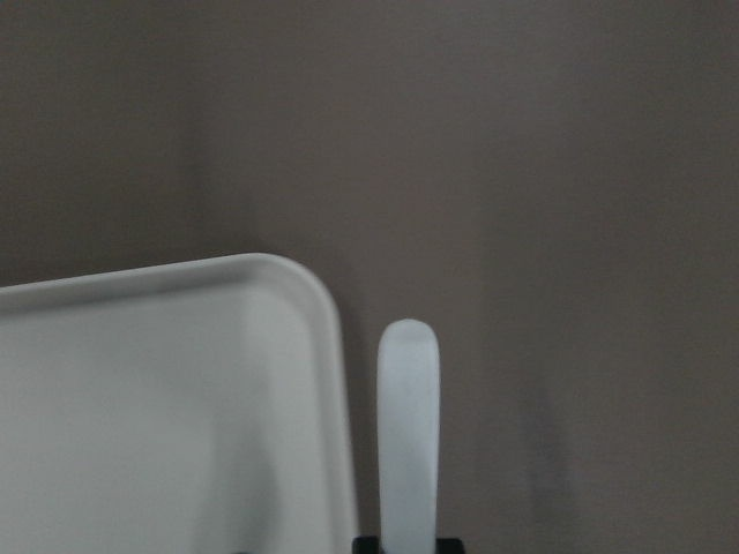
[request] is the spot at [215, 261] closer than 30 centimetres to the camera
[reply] yes
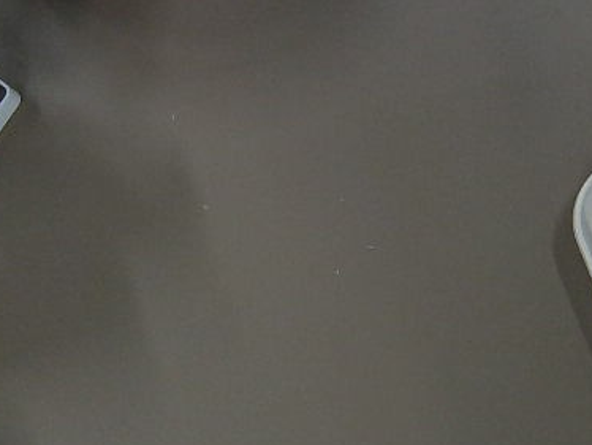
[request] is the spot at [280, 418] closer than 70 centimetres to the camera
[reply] yes
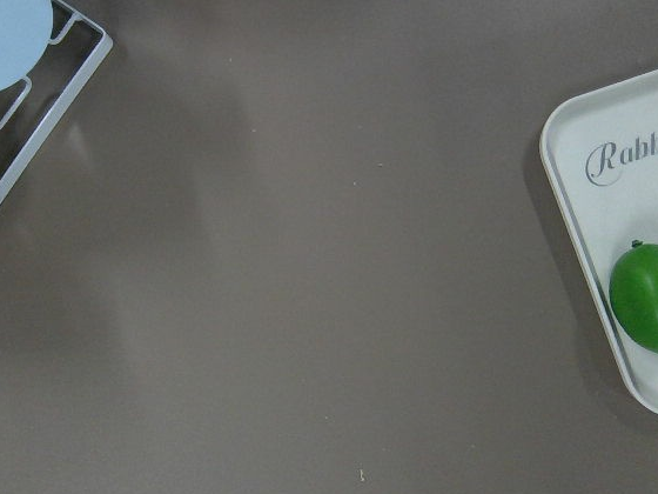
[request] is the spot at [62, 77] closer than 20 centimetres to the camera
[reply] no
